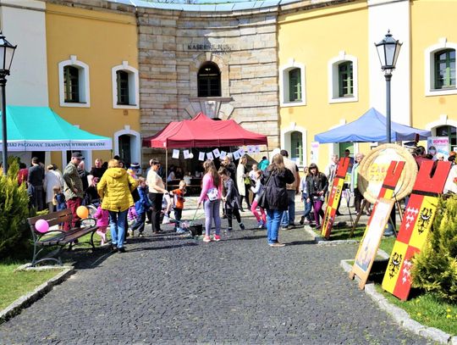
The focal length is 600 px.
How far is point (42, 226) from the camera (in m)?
9.52
